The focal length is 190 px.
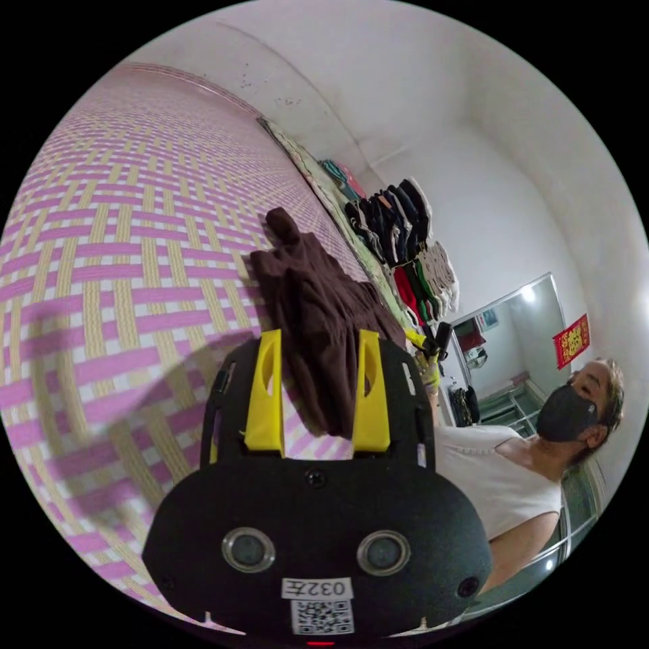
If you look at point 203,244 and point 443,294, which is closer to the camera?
point 203,244

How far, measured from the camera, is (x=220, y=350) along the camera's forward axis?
0.510ft

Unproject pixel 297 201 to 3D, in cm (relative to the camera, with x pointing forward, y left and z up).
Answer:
(56.2, 10.5, 44.6)

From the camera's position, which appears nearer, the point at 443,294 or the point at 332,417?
the point at 332,417

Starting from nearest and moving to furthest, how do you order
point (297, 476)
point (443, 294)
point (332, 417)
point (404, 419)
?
1. point (297, 476)
2. point (404, 419)
3. point (332, 417)
4. point (443, 294)

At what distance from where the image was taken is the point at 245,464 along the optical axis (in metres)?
0.048

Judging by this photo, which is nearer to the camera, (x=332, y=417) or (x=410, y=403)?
(x=410, y=403)

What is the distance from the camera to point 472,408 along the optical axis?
5.172 feet

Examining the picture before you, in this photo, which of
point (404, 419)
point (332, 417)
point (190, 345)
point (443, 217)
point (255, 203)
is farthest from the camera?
point (443, 217)

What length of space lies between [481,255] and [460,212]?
0.530 m

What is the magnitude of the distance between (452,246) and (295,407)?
232.9 centimetres

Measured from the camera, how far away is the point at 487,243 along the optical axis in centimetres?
151.7

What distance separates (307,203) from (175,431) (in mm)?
800

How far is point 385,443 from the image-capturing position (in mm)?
61

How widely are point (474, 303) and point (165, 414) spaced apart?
8.160ft

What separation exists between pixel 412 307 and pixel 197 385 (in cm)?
94.3

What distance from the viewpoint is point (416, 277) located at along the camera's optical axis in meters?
0.881

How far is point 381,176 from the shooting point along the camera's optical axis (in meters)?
1.792

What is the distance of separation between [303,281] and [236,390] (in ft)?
0.512

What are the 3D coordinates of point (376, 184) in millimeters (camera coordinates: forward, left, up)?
(1857, -583, 1762)

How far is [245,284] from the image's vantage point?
214mm

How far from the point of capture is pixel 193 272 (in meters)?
0.159

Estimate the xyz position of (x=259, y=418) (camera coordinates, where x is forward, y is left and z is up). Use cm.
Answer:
(6.9, 2.7, -3.5)
